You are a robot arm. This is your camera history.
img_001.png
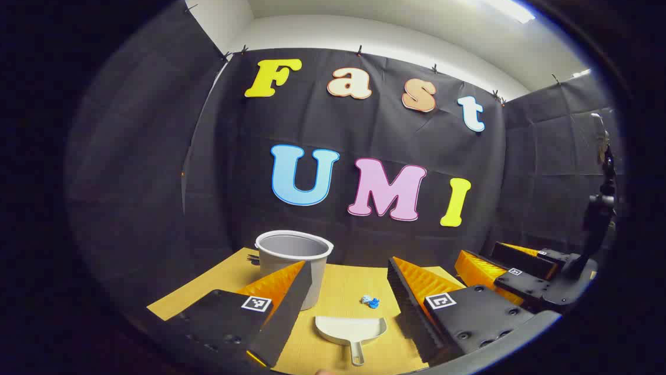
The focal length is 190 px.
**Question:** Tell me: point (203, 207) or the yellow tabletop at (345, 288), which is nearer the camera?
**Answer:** The yellow tabletop at (345, 288).

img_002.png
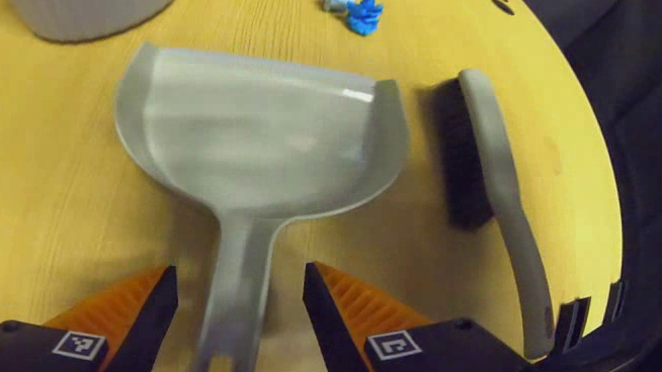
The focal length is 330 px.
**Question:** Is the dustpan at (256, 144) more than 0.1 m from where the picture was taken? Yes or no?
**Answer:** Yes.

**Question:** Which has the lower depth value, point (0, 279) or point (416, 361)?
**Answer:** Point (416, 361).

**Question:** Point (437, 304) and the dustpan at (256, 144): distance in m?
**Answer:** About 0.197 m.

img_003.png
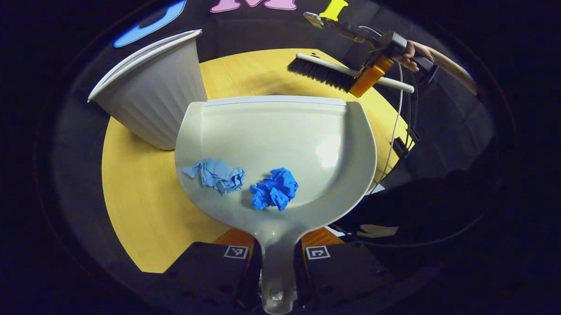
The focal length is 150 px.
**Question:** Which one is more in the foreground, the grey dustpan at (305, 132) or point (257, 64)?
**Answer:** The grey dustpan at (305, 132).

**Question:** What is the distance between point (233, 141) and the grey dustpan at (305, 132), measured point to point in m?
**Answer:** About 0.076 m.

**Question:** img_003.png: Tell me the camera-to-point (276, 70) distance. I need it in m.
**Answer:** About 0.320 m.

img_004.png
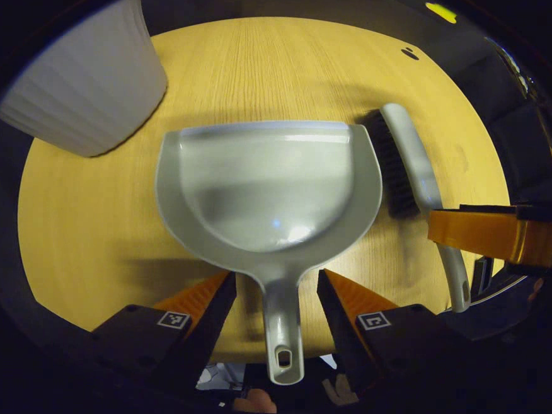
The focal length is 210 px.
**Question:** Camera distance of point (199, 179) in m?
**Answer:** About 0.160 m.

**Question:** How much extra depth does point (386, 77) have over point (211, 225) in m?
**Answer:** About 0.049 m.

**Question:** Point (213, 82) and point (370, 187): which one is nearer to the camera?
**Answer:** Point (370, 187).

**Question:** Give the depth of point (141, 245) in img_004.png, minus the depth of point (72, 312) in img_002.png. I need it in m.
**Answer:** 0.080 m.

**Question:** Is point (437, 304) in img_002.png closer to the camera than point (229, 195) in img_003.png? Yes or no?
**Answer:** No.

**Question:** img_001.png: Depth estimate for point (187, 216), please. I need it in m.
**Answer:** About 0.827 m.

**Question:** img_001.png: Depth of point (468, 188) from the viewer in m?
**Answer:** About 0.905 m.

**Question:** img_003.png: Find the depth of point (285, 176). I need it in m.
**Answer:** About 0.134 m.

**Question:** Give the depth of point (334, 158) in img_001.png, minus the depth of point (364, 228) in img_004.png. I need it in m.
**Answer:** 0.797 m.

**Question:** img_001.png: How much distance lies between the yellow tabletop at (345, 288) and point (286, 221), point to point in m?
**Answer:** About 0.476 m.

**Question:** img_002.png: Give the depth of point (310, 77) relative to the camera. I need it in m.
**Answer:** About 0.246 m.

